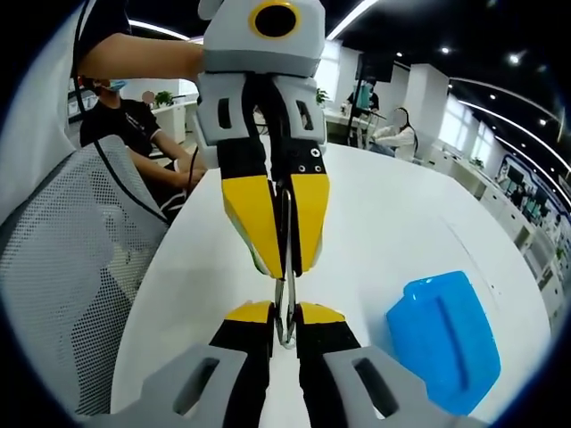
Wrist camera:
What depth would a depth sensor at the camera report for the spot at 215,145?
8.3 cm.

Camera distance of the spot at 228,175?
7.9 cm.

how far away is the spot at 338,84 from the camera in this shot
328.4 cm.

